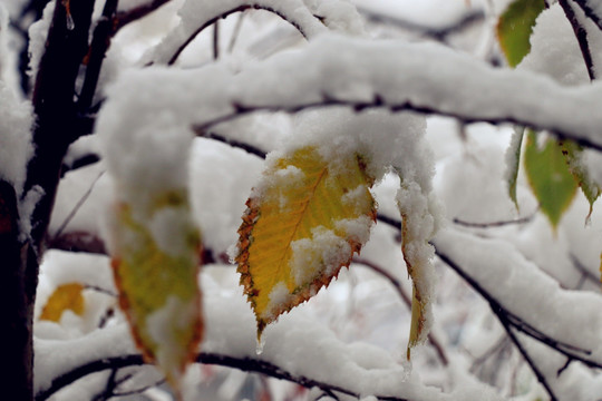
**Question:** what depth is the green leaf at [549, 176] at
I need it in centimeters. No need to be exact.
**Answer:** ~46 cm

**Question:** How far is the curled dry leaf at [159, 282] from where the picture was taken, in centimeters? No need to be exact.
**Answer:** ~24 cm

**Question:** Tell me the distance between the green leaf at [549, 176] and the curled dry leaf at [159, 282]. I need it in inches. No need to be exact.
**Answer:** ~11 in

